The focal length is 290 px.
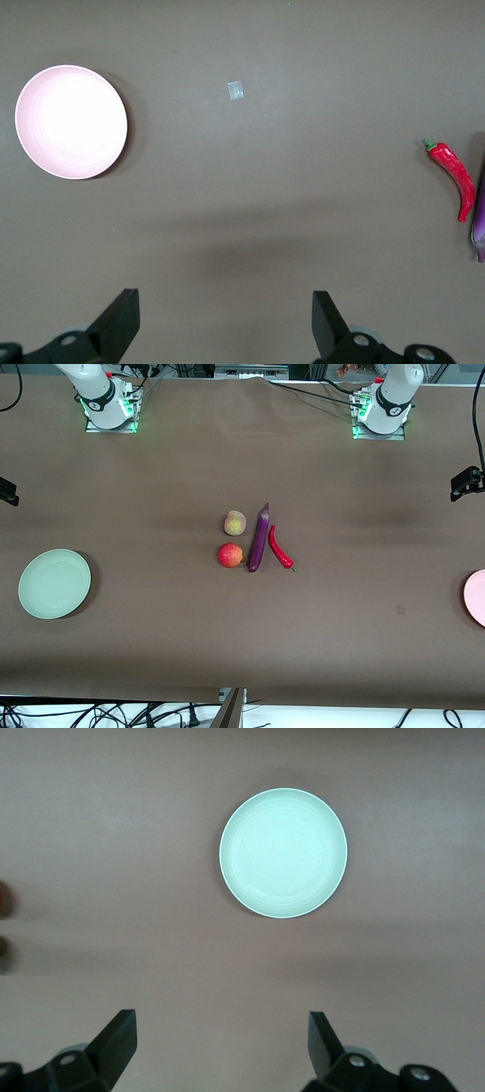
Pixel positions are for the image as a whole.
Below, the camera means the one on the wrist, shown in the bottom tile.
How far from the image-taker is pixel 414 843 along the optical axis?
53.8 centimetres

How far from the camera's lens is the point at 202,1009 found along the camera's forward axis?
1.944 ft

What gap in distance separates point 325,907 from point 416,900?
17.6 centimetres

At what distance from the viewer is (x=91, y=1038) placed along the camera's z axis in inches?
23.82

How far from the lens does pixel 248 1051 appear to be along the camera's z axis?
23.95 inches

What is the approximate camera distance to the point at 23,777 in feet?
1.693

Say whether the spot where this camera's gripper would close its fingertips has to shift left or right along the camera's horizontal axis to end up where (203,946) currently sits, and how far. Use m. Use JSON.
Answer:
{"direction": "left", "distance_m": 0.069}

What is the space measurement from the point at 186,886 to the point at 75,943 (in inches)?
9.78

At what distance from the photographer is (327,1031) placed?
0.412 ft

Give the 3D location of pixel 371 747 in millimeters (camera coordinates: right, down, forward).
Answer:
(222, -286, 510)

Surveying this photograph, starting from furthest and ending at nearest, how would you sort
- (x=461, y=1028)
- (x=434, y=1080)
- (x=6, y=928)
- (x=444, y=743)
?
1. (x=461, y=1028)
2. (x=6, y=928)
3. (x=444, y=743)
4. (x=434, y=1080)

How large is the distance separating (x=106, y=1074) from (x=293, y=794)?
1.629 feet

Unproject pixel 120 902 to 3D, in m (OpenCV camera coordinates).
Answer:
(-0.235, -0.016, 0.555)

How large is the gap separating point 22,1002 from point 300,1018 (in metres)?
0.567

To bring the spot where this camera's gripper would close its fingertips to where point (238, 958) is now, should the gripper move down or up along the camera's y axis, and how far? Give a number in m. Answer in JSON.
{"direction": "down", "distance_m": 0.032}

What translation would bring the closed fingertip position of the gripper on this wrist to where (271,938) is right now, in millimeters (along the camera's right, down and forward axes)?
(62, -7, 403)

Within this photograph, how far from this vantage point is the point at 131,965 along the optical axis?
0.577m

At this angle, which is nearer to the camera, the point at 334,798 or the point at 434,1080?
the point at 434,1080

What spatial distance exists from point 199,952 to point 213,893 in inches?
4.63

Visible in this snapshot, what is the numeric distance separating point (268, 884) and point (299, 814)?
0.442ft

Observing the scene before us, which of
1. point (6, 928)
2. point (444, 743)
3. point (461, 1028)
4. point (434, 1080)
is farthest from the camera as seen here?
point (461, 1028)

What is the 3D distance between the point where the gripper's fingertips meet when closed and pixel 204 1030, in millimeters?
479

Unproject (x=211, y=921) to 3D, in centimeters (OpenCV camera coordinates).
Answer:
(-6.2, 2.0, 56.1)

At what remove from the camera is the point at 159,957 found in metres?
0.574

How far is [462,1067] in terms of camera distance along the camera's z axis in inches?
24.15

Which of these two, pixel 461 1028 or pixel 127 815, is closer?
pixel 127 815

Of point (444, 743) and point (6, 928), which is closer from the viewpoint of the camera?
point (444, 743)
